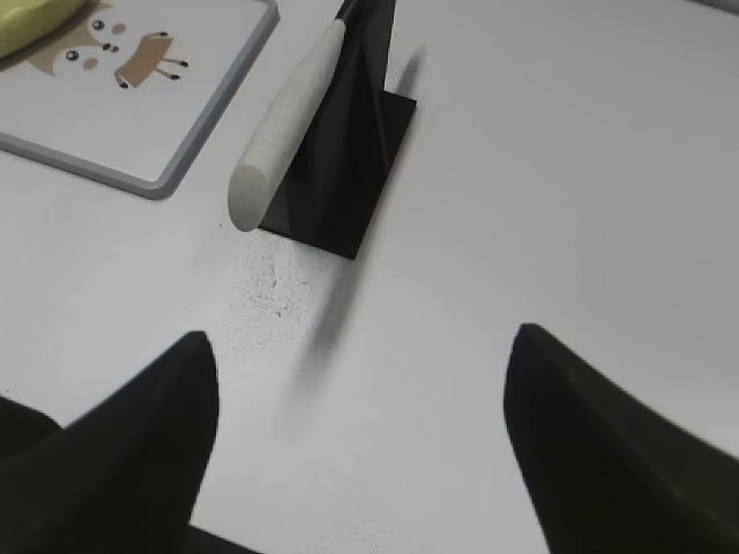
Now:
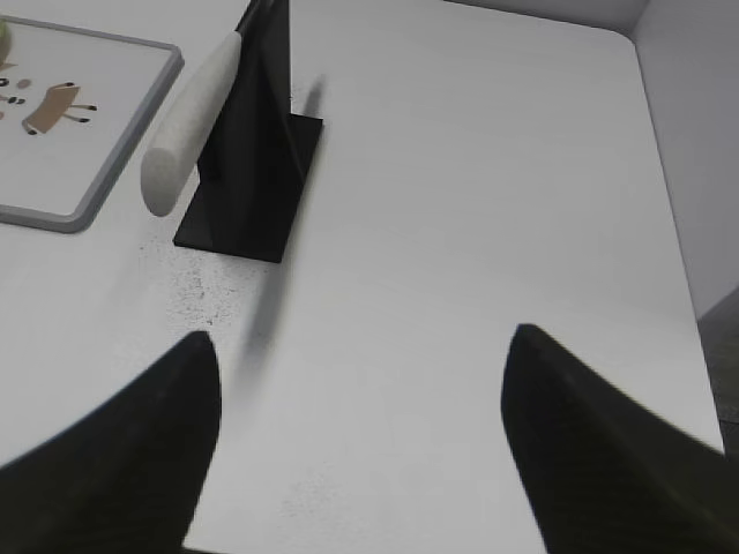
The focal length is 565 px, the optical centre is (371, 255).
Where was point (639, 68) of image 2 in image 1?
out of view
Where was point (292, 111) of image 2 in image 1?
[386, 87]
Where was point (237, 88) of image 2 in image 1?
[335, 85]
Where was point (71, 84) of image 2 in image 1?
[164, 34]
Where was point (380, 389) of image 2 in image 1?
[440, 410]
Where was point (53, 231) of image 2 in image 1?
[137, 195]
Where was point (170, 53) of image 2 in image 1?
[266, 7]
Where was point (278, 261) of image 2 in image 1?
[353, 257]
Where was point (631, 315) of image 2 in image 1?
[723, 367]
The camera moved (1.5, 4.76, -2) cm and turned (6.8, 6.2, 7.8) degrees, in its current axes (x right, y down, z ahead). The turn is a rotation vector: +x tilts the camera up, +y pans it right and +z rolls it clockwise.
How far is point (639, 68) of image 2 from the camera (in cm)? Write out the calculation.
In image 1: out of view, so can't triangulate
Depth ≈ 60.0 cm
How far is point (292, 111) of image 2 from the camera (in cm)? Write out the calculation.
In image 1: (386, 87)
Lens distortion: small
Without the rotation = (386, 87) rotated by (-6.8, -6.2, -7.8) degrees = (307, 161)
Parallax in y = 161 - 111 = 50 px
Pixels from centre = 161 - 255 = -94 px
Depth = (focal length × move down - pixels from centre × move ahead) / parallax = (565 × 4.76 - (-94) × (-2)) / 50 = (2689.4 - 188) / 50 = 2501.4 / 50 = 50.0 cm
